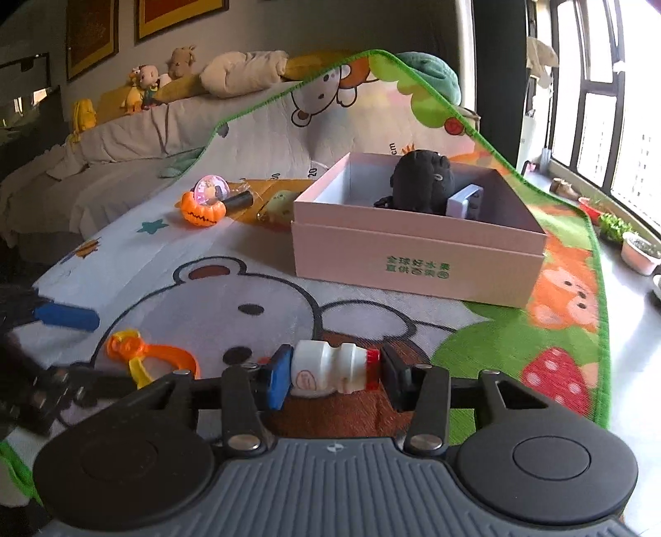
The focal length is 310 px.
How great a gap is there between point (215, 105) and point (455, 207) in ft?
4.356

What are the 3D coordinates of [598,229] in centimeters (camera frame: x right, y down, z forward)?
(189.8, -35.7, 159.4)

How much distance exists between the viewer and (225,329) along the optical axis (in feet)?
0.688

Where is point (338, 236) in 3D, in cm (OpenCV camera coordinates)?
(0.2, -3.1, 22.5)

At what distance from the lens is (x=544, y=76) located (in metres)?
1.050

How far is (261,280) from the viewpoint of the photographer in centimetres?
25.8

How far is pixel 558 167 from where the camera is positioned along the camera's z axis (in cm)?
248.4

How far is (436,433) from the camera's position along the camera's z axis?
0.058 meters

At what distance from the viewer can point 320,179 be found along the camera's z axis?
272 mm

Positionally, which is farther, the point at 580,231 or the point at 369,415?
the point at 580,231

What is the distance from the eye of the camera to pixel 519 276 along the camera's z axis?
0.202 m

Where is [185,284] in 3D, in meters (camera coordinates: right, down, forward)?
(-0.135, 0.006, 0.254)

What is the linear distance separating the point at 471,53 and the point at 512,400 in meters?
1.032

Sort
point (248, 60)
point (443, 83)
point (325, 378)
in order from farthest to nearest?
point (248, 60), point (443, 83), point (325, 378)

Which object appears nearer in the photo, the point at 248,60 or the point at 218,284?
the point at 218,284

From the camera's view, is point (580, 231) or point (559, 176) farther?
point (559, 176)

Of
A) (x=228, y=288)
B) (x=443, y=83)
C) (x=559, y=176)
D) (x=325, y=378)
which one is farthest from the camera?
(x=559, y=176)

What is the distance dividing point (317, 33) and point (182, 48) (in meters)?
0.761

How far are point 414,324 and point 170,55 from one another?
6.363ft

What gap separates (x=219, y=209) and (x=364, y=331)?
242 mm

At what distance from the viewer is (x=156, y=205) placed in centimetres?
42.0

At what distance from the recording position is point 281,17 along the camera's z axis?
108.6 centimetres

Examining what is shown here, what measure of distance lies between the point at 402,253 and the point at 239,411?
17.6cm
